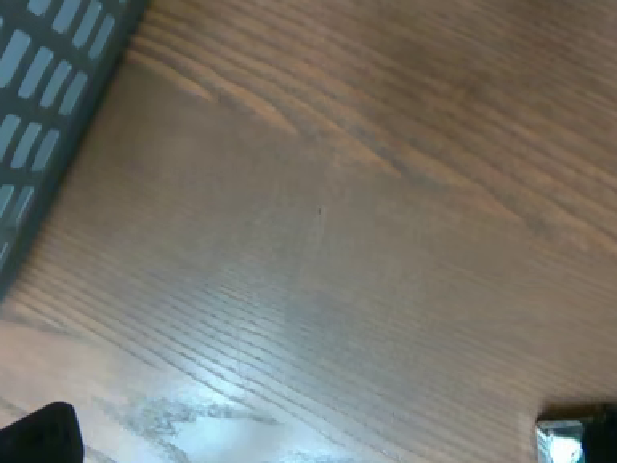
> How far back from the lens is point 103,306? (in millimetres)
358 mm.
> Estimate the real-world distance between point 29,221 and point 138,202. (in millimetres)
67 mm.
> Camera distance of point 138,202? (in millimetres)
357 mm.
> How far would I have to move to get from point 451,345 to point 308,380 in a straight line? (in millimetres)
99 mm.
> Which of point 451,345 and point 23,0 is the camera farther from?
Point 451,345.
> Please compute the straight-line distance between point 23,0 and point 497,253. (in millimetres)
294 mm.
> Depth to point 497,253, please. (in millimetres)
341 mm.
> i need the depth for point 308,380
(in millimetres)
348 mm.
